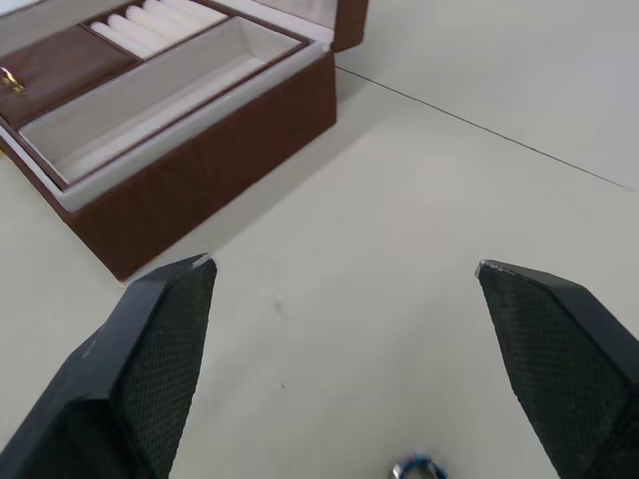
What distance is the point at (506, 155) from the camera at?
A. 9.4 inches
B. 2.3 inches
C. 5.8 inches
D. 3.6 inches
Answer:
A
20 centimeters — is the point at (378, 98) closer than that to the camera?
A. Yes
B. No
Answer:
B
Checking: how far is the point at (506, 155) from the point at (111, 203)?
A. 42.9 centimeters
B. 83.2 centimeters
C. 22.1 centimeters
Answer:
C
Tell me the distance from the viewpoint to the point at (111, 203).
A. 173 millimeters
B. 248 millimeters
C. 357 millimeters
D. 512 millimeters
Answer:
A
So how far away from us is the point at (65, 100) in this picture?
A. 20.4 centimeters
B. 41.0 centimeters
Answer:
A
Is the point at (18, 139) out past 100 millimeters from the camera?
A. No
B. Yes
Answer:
B
